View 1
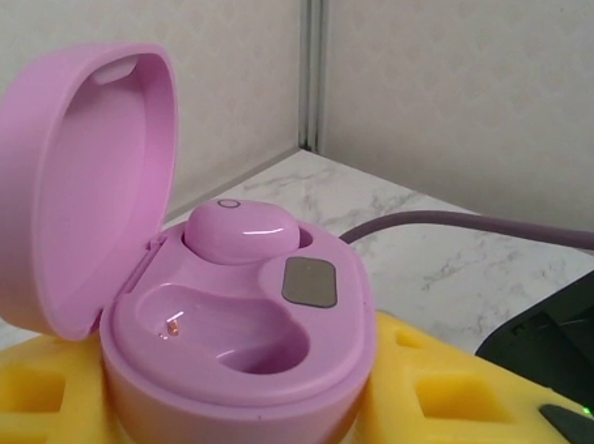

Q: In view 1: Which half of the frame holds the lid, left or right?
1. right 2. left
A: 2. left
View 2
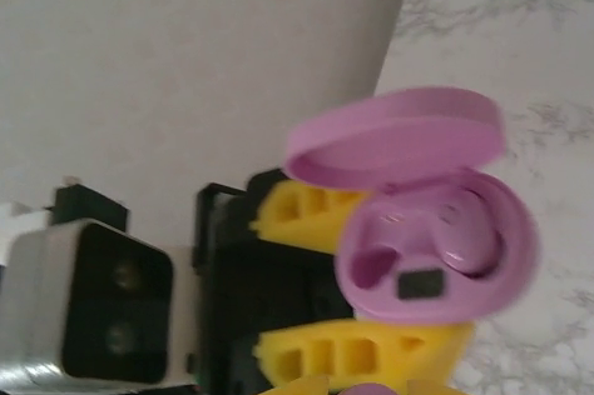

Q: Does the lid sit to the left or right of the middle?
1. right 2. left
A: 1. right
